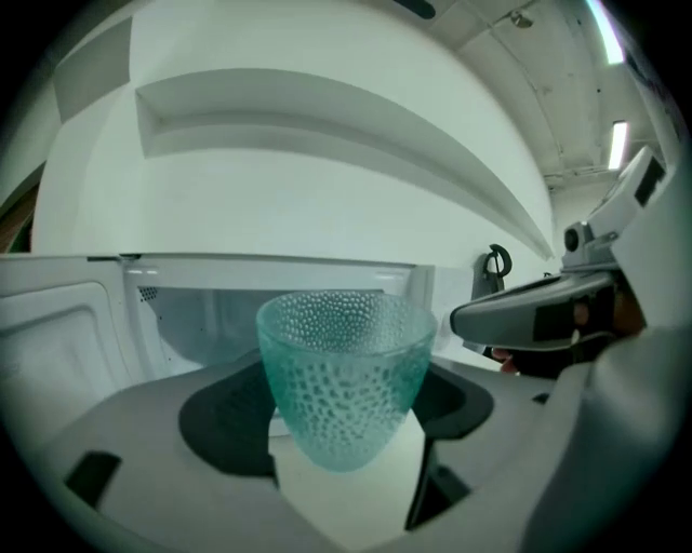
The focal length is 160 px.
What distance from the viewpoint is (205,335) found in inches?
10.91

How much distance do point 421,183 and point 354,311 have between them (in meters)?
0.652

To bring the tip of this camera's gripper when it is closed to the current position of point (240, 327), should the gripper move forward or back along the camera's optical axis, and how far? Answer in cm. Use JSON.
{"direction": "forward", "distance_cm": 22.8}

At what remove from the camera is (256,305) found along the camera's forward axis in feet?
1.164

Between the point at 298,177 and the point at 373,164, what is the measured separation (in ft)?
0.822

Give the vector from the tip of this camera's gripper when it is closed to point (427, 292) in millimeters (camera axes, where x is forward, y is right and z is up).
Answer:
(72, 90, 34)

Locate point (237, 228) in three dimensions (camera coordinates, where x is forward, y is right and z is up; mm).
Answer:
(358, -271, 121)

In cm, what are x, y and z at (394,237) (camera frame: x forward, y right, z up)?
(51.6, 16.0, 12.9)

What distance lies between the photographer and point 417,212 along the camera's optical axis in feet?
1.787

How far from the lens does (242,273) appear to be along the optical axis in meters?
0.132

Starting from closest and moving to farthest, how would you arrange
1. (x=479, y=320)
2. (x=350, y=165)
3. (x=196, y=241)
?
(x=479, y=320) < (x=196, y=241) < (x=350, y=165)

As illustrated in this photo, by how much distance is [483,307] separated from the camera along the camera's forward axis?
80 millimetres

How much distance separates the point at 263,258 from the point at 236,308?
28.6cm

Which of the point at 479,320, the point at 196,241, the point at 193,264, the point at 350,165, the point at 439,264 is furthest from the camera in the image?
the point at 439,264

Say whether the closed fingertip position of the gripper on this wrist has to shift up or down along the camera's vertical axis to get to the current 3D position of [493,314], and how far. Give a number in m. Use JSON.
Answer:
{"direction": "up", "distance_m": 0.031}

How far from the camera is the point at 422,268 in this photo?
0.189 meters

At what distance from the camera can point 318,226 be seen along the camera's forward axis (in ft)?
1.408

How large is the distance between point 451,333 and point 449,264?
54.0 cm

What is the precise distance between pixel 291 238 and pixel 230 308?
22.9 cm

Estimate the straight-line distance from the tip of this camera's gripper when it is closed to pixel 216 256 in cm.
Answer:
14.1

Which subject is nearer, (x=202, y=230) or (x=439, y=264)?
(x=202, y=230)

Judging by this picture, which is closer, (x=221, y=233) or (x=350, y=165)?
(x=221, y=233)

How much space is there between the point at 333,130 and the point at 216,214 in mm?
427

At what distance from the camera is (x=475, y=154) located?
44.8 centimetres

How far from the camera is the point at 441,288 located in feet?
0.587

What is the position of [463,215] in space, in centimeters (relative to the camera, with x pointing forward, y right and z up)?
(64.8, 55.8, 28.9)
